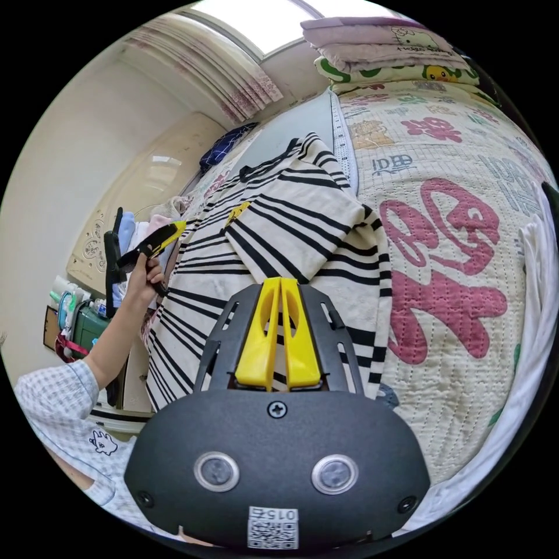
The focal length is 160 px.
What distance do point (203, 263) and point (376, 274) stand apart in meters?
0.366

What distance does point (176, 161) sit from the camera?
3.872ft

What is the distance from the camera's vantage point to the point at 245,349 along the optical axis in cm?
7.0

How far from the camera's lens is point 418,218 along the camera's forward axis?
0.155 metres

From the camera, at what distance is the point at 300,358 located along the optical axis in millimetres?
66

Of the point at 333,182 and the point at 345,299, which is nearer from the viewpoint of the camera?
the point at 345,299

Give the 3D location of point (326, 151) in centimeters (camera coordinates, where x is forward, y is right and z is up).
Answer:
(25.5, 9.3, 26.0)

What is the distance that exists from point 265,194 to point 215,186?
0.612 meters

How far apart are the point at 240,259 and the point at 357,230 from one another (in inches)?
7.76

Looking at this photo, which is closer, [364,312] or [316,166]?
[364,312]

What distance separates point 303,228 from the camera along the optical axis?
0.222 metres

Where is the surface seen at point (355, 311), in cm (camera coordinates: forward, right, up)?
(15.8, 7.9, -3.0)

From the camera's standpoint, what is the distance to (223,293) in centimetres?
27.9

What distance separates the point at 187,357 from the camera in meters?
0.282

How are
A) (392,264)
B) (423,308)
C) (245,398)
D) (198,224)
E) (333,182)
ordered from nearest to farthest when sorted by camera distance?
(245,398), (423,308), (392,264), (333,182), (198,224)

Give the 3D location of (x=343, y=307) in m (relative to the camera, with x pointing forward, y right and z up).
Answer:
(0.163, 0.067, -0.026)

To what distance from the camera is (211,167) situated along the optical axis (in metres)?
1.186

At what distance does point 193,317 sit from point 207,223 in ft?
1.059

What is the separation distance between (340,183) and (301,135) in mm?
375

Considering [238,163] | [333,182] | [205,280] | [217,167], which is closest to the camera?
[333,182]

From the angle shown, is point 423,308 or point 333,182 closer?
point 423,308

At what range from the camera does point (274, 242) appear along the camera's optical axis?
248 mm
